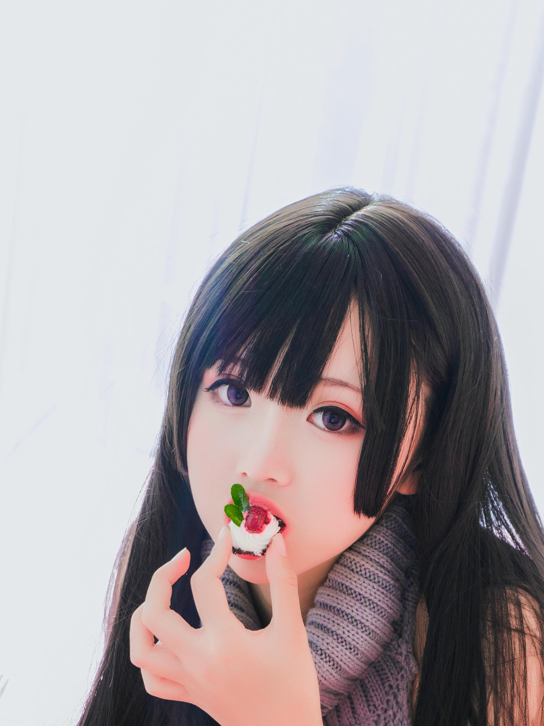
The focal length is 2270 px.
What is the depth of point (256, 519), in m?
1.399
